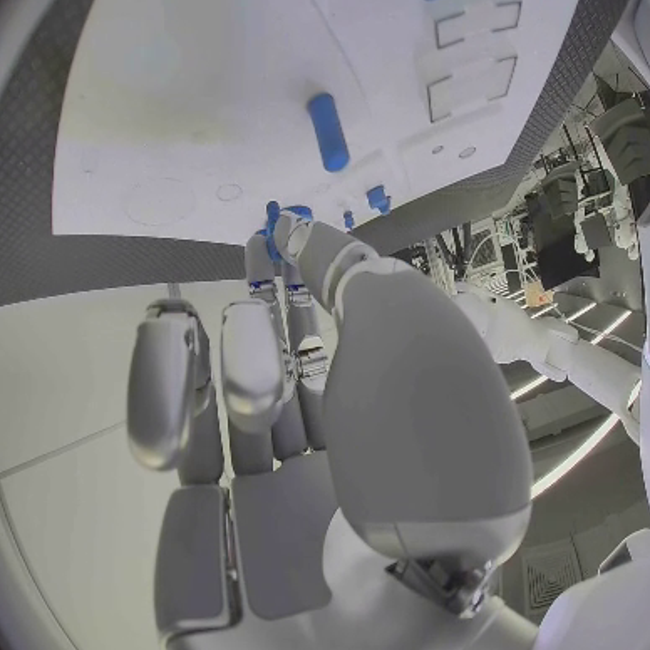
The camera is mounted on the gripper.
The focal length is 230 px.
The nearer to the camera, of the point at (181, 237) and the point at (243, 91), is the point at (243, 91).
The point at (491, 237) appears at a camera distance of 208 cm.
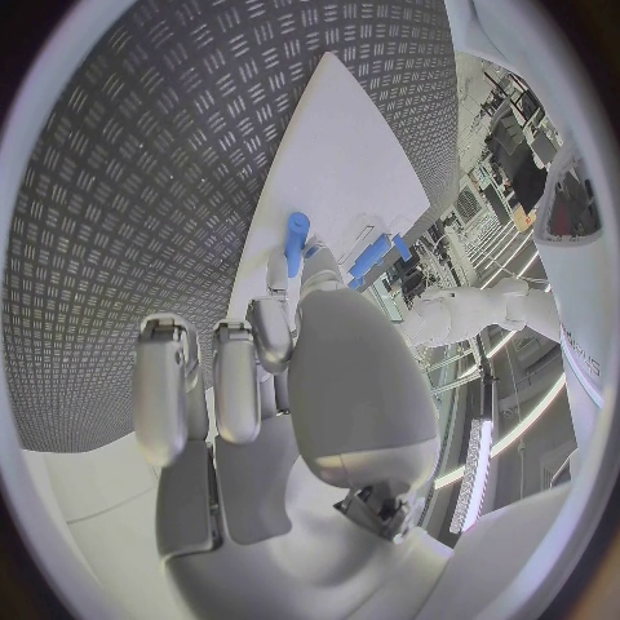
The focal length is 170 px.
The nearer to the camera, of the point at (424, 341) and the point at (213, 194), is the point at (213, 194).
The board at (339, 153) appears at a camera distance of 9 cm.
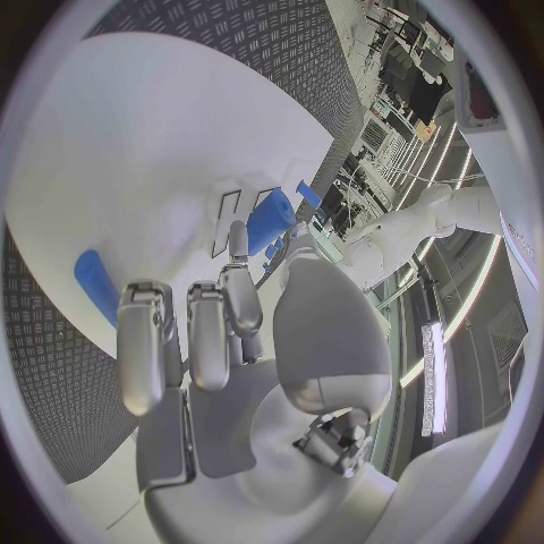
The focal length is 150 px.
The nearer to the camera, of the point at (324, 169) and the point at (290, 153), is the point at (290, 153).
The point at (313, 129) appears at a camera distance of 16 cm.
